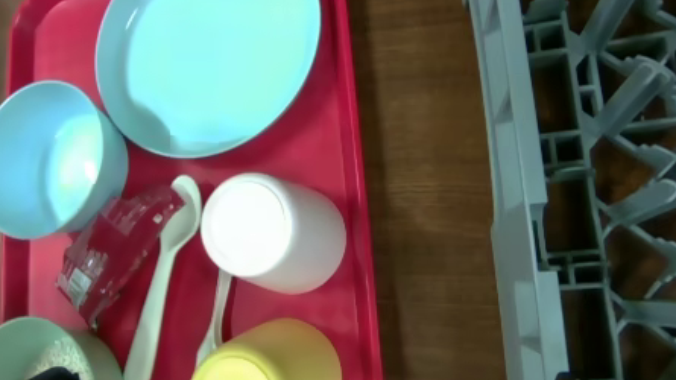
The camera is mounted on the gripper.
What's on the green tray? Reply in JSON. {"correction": "the tray is red, not green", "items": ["bowls", "plate", "cups", "white utensils", "red packet"]}
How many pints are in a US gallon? 8 pints
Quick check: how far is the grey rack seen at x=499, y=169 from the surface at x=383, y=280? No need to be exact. 10 cm
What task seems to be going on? It looks like dishes are being moved between a tray and a dish rack.
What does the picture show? A red tray holding bowls, a plate, cups, white utensils and a red packet sits on a dark wooden surface beside a grey plastic rack.
